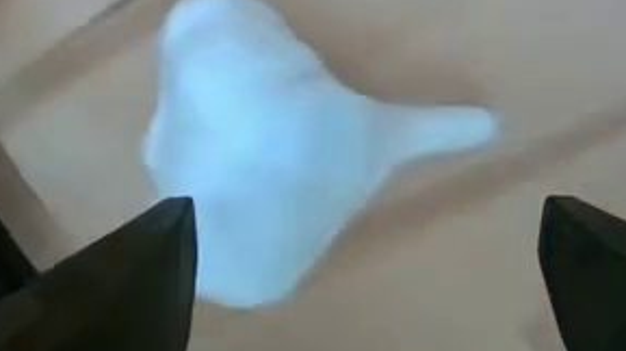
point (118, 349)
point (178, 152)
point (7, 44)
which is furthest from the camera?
point (7, 44)

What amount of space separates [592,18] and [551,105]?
22 millimetres

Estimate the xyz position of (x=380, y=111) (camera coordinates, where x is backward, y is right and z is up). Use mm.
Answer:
(-165, 16, 15)

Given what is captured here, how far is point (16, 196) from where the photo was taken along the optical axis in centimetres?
19.8

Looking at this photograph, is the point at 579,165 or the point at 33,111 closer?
the point at 579,165

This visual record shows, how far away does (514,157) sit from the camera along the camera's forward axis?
169 millimetres

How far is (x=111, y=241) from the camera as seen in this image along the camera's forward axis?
9.0 centimetres

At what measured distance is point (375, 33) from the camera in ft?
0.54

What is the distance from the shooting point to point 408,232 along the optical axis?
7.16 inches

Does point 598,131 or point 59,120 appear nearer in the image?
point 598,131

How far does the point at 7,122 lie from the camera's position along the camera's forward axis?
19.0cm

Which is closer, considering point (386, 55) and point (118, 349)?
point (118, 349)

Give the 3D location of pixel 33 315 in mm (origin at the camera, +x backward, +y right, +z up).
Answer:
(-70, -27, -14)

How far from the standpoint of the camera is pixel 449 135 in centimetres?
16.8

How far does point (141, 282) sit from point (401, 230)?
0.11 meters

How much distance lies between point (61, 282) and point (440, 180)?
0.11 m

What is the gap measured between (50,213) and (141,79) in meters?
0.05

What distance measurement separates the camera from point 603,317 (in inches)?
3.53

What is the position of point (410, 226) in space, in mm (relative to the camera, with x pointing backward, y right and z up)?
(-181, 25, -13)

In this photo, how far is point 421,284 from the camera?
0.19 metres

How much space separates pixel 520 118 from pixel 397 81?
3.0 centimetres

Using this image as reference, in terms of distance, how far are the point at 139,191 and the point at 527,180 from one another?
101 millimetres

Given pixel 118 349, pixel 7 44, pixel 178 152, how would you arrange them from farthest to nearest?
pixel 7 44, pixel 178 152, pixel 118 349
